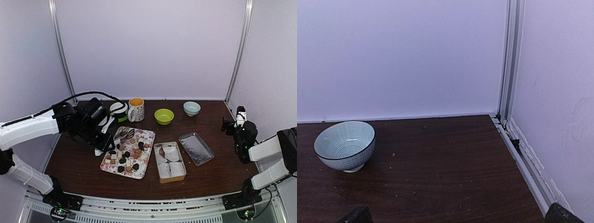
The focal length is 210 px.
the spot at <544, 95> camera depth (centimetres): 35.7
the counter near <439, 178> distance from the spot at <544, 95> (centimetres): 24.2
the counter near <439, 178> depth from viewpoint (centimetres): 32.1
the spot at <308, 70> range from camera (centimetres): 43.0
camera range to the spot at <548, 217> (centimetres): 8.6
the spot at <355, 116> or the spot at <440, 182> farther away: spot at <355, 116>
